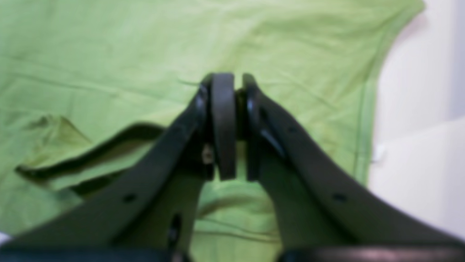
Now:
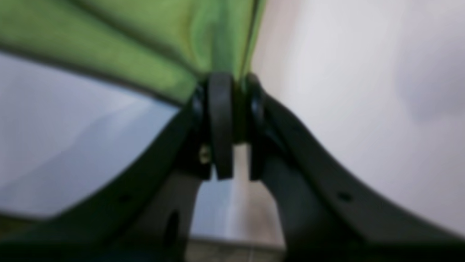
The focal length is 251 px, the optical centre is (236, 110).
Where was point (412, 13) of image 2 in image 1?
out of view
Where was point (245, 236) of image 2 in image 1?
out of view
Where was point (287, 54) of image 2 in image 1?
out of view
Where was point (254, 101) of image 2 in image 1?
on the gripper
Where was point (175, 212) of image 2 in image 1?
on the gripper
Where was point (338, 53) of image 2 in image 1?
out of view
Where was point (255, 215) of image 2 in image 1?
out of view
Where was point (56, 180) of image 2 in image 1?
out of view
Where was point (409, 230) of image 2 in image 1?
on the gripper
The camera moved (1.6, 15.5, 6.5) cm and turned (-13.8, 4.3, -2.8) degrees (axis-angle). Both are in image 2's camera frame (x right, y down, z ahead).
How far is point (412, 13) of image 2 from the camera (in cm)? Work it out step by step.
Match in image 1: out of view, so can't triangulate
Estimated depth ~ 13.6 cm
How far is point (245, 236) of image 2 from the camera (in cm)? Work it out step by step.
Match in image 1: out of view, so can't triangulate
Estimated depth ~ 13.7 cm
